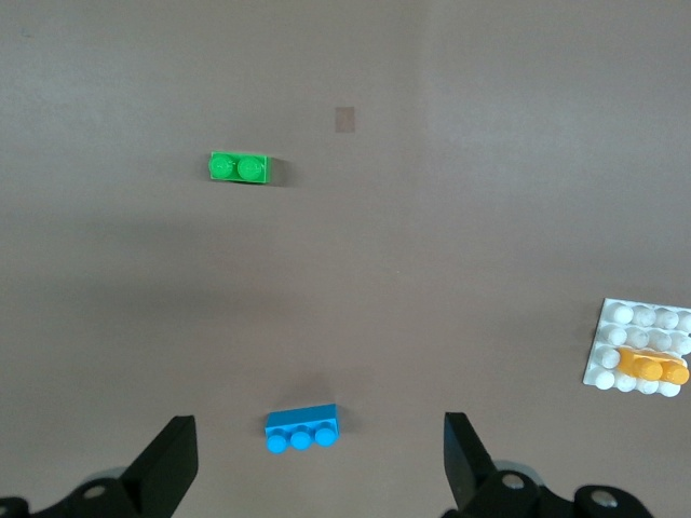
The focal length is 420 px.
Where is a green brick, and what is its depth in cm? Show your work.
Location: (229, 166)
Endpoints: (208, 165), (270, 169)
Span in pixels = sqrt((270 - 208)^2 + (169 - 165)^2) = 62 px
Physical span ≈ 6.8 cm
Depth = focal length * physical span / span in pixels = 420 * 6.8 / 62 = 46.1 cm
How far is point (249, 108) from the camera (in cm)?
50.1
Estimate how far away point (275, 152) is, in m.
0.51
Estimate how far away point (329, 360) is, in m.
0.57
